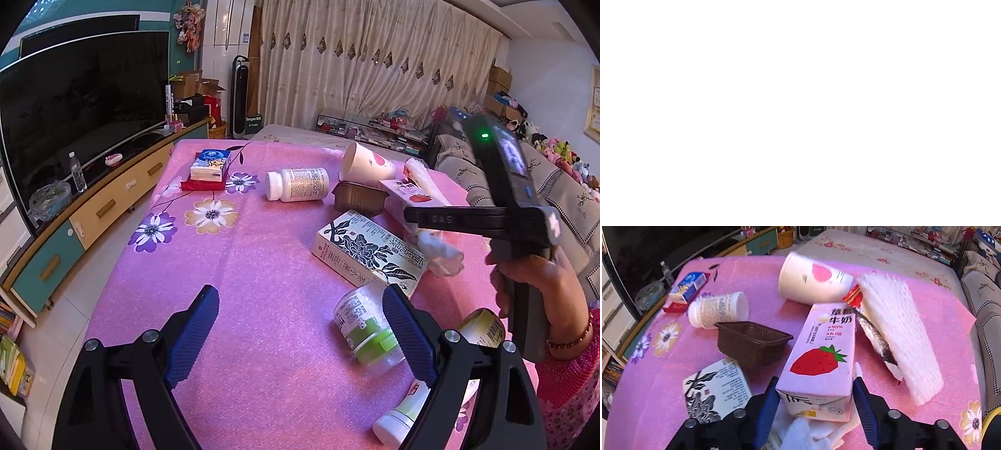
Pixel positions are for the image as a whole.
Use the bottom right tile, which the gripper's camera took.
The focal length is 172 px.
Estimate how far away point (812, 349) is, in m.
0.125
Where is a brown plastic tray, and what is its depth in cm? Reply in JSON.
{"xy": [754, 342], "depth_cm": 13.6}
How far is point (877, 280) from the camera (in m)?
0.163
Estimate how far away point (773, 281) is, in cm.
27.0
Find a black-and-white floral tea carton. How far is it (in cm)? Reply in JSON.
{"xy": [718, 390], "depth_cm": 13.1}
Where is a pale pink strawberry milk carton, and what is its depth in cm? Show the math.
Pixel: (821, 357)
Opposite edges: (788, 358), (853, 362)
Apparent span = √((853 - 788)² + (362 - 358)²) = 65 px
Actual span ≈ 4.6 cm
Distance from the camera = focal length · actual span / apparent span = 172 · 4.6 / 65 = 12.2 cm
